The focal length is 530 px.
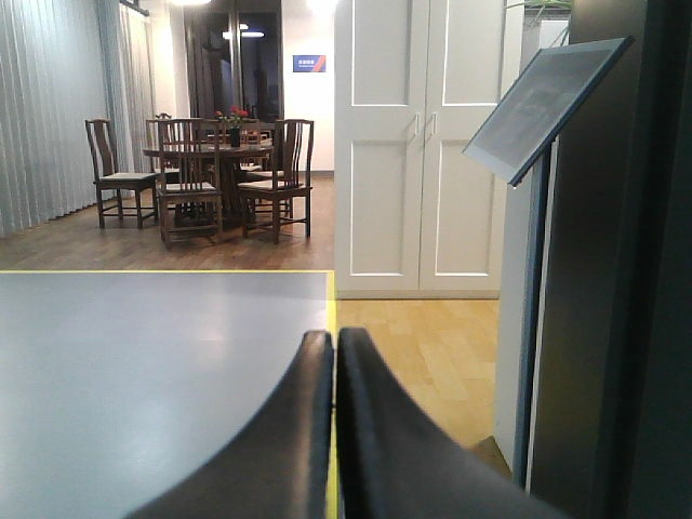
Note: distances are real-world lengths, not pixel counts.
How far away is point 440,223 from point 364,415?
2686mm

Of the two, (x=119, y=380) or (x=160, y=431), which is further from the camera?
(x=119, y=380)

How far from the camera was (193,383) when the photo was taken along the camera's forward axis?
2.097m

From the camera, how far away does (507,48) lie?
2.457m

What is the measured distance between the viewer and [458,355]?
220.3 cm

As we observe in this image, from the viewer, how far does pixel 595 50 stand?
2.133 feet

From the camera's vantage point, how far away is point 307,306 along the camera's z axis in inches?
110.76

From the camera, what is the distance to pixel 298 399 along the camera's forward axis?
0.086 metres

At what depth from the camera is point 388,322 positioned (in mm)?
2544

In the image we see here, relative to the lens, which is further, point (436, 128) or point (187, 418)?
point (436, 128)

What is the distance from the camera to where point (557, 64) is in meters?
0.733

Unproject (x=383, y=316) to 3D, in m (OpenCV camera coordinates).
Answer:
(0.254, 0.380, 2.621)

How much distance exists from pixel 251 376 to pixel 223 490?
6.981ft

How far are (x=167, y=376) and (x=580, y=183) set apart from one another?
1.761m

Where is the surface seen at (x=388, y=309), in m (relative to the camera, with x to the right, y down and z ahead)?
(0.290, 0.360, 2.706)

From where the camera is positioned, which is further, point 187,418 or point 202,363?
point 202,363

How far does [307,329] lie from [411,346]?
0.530 metres
